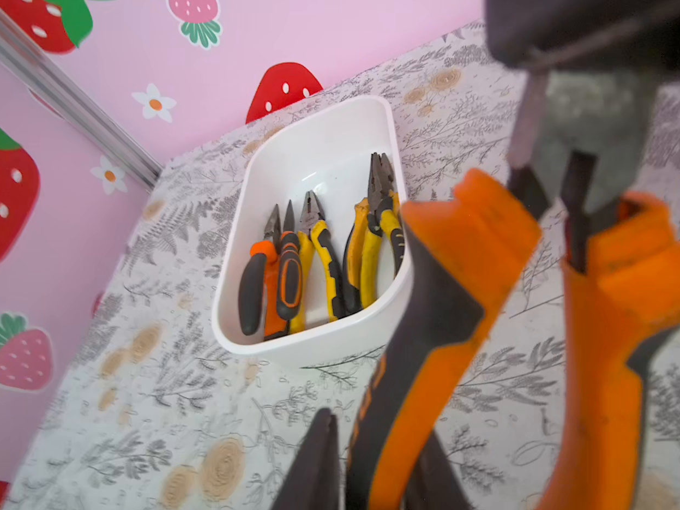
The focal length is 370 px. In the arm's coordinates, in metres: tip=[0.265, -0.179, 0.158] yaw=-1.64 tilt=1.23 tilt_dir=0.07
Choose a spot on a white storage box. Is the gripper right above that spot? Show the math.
White storage box: pixel (324, 117)
Spot straight below the gripper: (484, 497)
Gap right in the picture ≈ -0.097 m
Gap up in the picture ≈ 0.301 m
Picture right, in the arm's axes = (cos(yaw), sin(yaw)) = (cos(-1.64), sin(-1.64)) = (-0.069, -0.998)
Picture up, in the arm's axes = (-sin(yaw), cos(yaw)) = (0.998, -0.069)
Move = gap right * picture right + gap up * picture up = -0.097 * (-0.069, -0.998) + 0.301 * (0.998, -0.069) = (0.307, 0.076) m
Goal = tip + move = (0.265, -0.179) + (0.307, 0.076) = (0.572, -0.103) m
Distance to move = sqrt(0.307^2 + 0.076^2) = 0.316 m
Lined up (within 0.02 m)? 0.316 >= 0.02, so no
